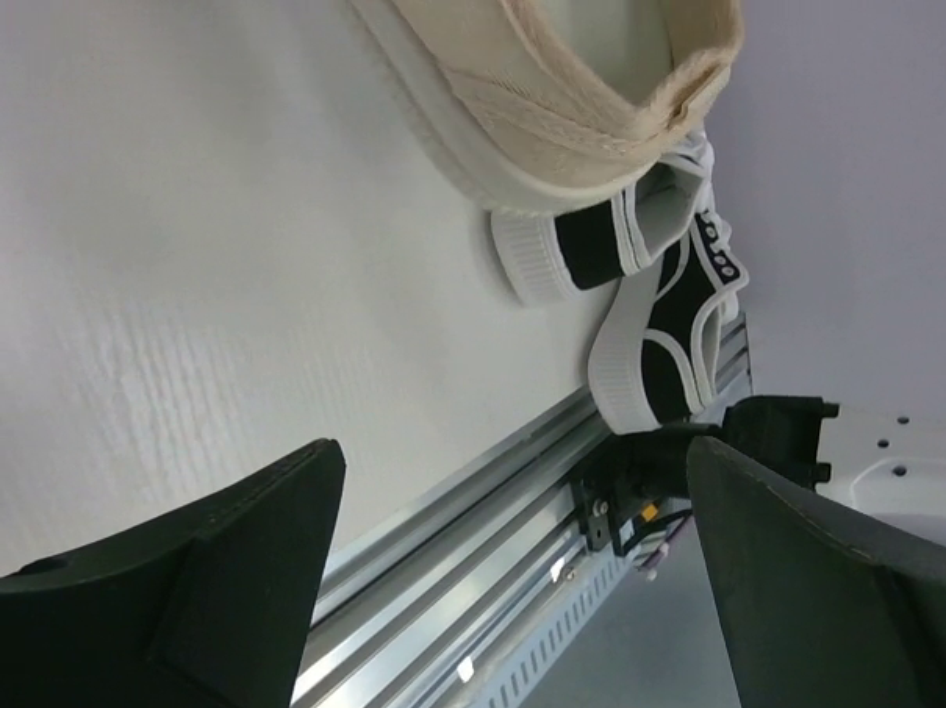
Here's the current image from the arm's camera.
If the arm drove the camera straight at either of the beige shoe near column 533, row 133 or the black-and-white shoe near column 557, row 257 at the same speed, which would leave less time to stop before impact?
The beige shoe

To push the black-and-white sneaker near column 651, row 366 off the farther of the photo's left and right edges, which side of it do I poke, left or right?
Right

Turning the photo 90 degrees so its left edge becomes the bottom, would the black-and-white sneaker be below or above the gripper?
Above

If a sensor reports each object's distance from the lens in meters, which reading would be higher, the black-and-white shoe near column 557, row 257 or the beige shoe near column 533, row 133?
The black-and-white shoe

